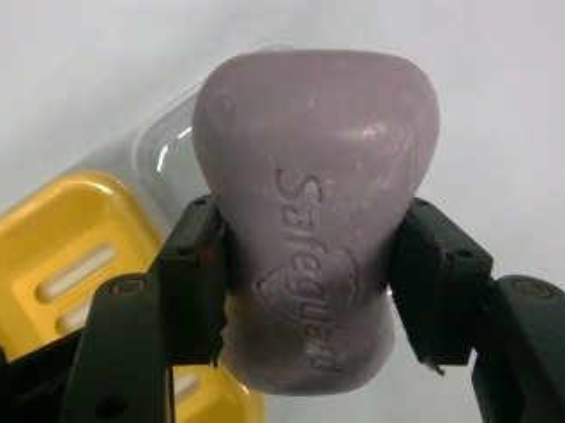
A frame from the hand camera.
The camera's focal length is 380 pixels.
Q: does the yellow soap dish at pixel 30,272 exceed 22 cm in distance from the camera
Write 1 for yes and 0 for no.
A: 0
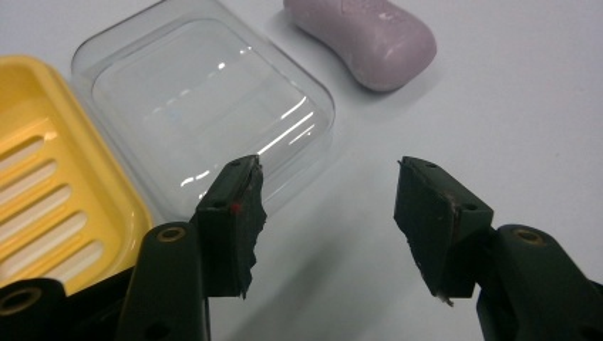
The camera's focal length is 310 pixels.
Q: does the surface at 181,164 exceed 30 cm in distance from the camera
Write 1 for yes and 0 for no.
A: 0
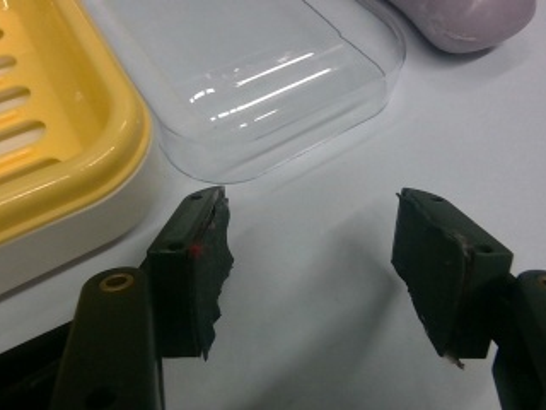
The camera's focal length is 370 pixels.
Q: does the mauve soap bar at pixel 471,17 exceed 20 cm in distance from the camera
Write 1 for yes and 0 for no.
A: 0
